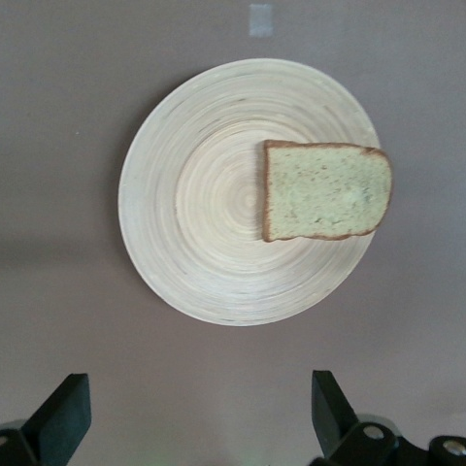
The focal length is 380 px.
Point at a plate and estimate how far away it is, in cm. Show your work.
Position in the image: (191, 183)
Opposite edges: (238, 324), (255, 60)
Span in pixels = √((255 - 238)² + (324 - 60)²) = 265 px
Actual span ≈ 29.7 cm
Depth = focal length × actual span / span in pixels = 380 × 29.7 / 265 = 42.6 cm
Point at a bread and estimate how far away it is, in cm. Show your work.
Position in the image: (330, 188)
Opposite edges: (265, 190), (391, 192)
Span in pixels = √((391 - 265)² + (192 - 190)²) = 126 px
Actual span ≈ 14.0 cm
Depth = focal length × actual span / span in pixels = 380 × 14.0 / 126 = 42.2 cm
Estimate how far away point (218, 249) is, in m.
0.452
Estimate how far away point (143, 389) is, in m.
0.509
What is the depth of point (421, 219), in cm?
51.9
